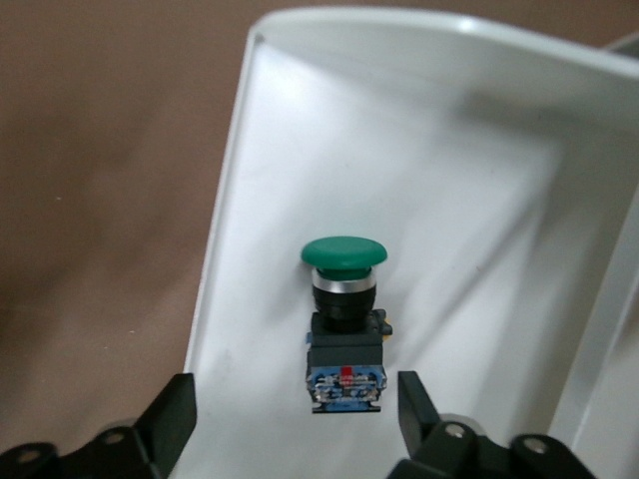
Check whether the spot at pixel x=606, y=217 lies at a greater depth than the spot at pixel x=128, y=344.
no
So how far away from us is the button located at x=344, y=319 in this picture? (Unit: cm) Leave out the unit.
18.4
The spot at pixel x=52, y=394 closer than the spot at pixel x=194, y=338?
no
